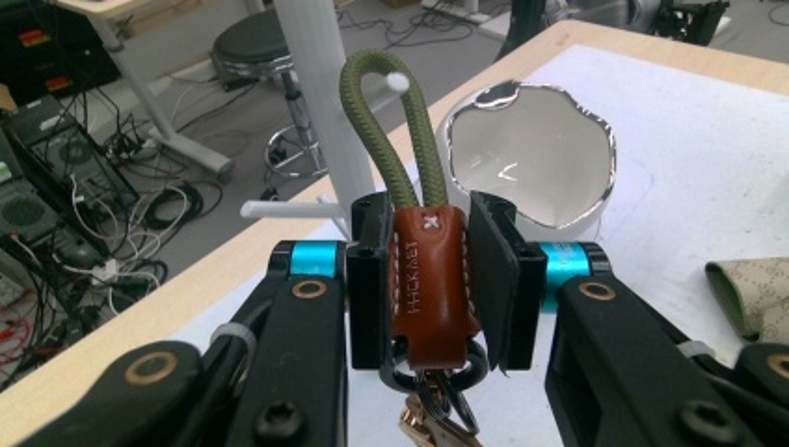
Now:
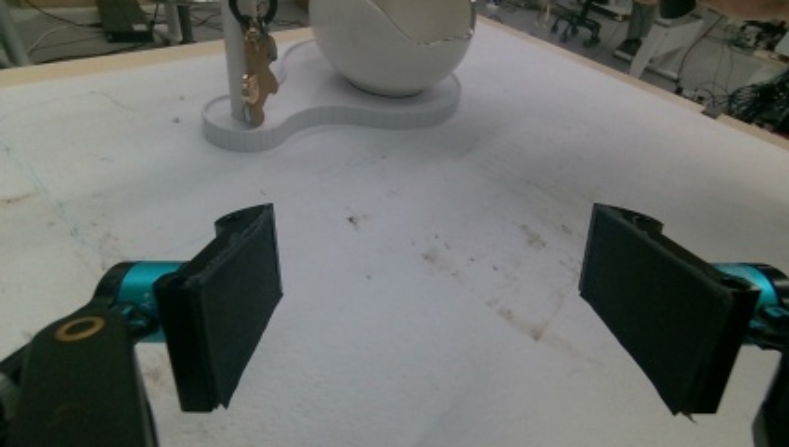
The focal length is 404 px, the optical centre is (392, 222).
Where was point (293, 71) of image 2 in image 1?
hidden
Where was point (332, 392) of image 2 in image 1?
out of view
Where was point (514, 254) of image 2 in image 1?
out of view
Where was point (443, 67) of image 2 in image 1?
[585, 225]
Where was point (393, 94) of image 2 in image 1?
hidden
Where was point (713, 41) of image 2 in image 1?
out of view
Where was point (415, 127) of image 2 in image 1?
hidden
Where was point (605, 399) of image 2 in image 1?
out of view
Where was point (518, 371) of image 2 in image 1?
out of view
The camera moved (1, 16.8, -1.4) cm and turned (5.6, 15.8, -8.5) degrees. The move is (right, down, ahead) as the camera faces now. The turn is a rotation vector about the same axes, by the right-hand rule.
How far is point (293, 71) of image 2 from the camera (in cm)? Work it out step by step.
Match in image 1: hidden, so can't triangulate
Depth by eye ~ 35.0 cm
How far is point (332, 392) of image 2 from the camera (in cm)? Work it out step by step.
Match in image 1: out of view, so can't triangulate
Depth by eye ~ 16.2 cm
